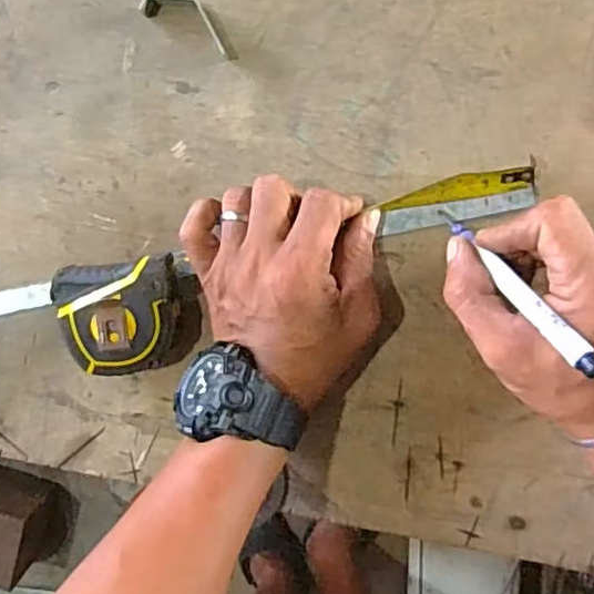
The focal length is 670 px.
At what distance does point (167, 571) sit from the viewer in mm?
318

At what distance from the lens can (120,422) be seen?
43.7 centimetres

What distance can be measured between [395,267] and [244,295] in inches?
3.98

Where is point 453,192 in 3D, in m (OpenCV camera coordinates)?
(0.088, -0.063, 0.396)

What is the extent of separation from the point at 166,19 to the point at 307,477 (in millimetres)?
298

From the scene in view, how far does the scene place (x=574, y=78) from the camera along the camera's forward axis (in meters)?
0.389

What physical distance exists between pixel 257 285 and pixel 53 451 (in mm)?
198

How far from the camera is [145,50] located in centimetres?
39.9

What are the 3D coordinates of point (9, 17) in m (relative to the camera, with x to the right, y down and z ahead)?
(-0.185, -0.179, 0.399)

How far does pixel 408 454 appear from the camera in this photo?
428 millimetres

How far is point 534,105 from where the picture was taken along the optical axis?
15.49 inches

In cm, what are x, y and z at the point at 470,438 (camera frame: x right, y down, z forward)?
(10.1, 8.2, 42.4)

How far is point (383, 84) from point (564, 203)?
132mm

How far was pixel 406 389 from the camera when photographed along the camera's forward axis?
0.421 meters

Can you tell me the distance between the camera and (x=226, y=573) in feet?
1.102

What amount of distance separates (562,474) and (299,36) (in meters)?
0.304

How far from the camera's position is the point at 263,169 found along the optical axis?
40.6cm
